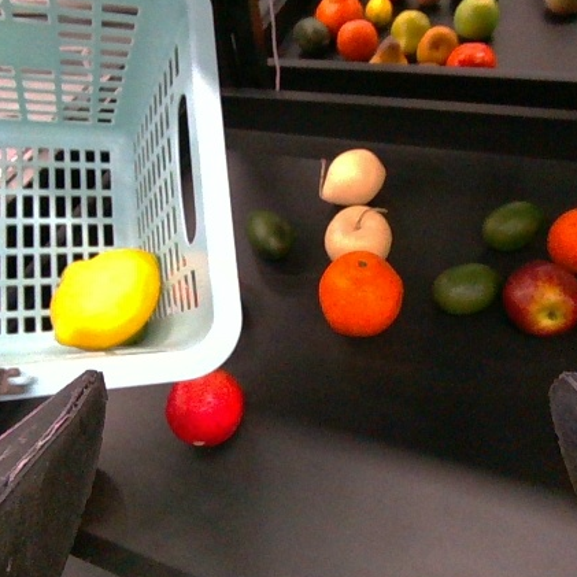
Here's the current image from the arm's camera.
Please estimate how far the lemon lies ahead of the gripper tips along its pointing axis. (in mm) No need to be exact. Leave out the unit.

268

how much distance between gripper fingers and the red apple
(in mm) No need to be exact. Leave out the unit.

422

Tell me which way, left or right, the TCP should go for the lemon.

left

